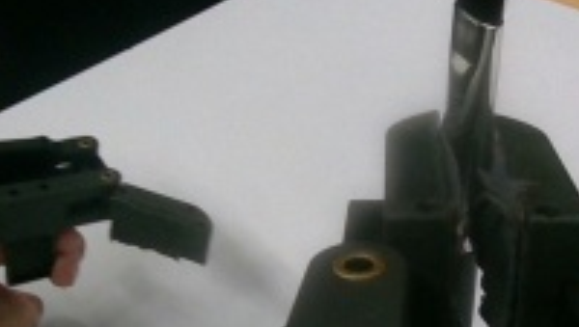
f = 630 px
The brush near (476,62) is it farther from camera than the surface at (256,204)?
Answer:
no
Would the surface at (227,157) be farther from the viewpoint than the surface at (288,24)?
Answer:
no
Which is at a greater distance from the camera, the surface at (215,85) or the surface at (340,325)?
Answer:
the surface at (215,85)
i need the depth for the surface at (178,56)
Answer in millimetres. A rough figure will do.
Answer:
around 515 mm
